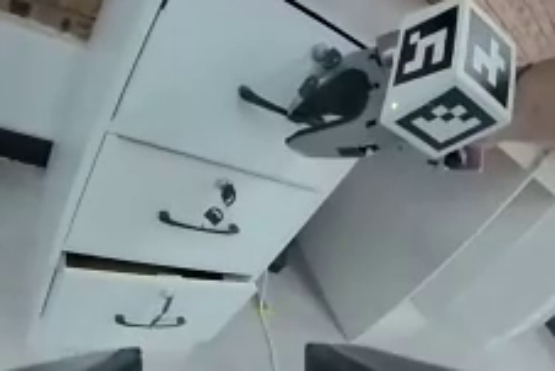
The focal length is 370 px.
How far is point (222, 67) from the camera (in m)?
0.340
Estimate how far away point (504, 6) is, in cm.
106.2
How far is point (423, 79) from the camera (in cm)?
21.9
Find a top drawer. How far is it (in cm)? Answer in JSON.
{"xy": [222, 35], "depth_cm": 32.0}
